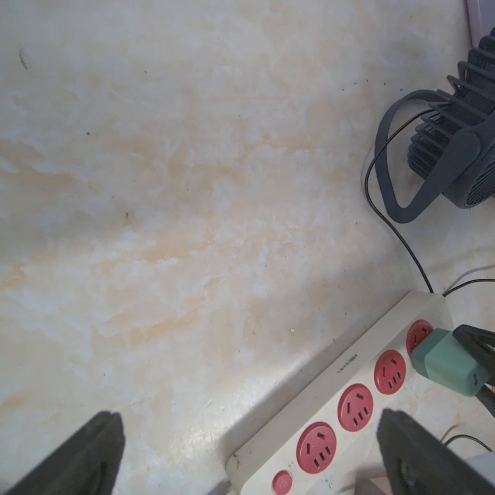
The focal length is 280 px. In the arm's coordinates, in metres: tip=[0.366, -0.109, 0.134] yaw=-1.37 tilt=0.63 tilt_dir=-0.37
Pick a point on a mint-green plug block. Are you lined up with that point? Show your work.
Mint-green plug block: pixel (443, 361)
Going straight down, the gripper lands at: (182, 339)
Offset right in the image ≈ 0.198 m
Offset up in the image ≈ -0.021 m
Image right, in the arm's axes = (cos(yaw), sin(yaw)) = (cos(-1.37), sin(-1.37)) = (0.199, -0.980)
Image up, in the arm's axes = (-sin(yaw), cos(yaw)) = (0.980, 0.199)
Move = offset right × image right + offset up × image up = 0.198 × (0.199, -0.980) + (-0.021) × (0.980, 0.199) = (0.019, -0.198) m
New position = tip + move = (0.366, -0.109) + (0.019, -0.198) = (0.385, -0.307) m
Length of the move = √(0.019² + (-0.198)²) = 0.199 m
Lined up (within 0.02 m)? 0.199 ≥ 0.02, so no
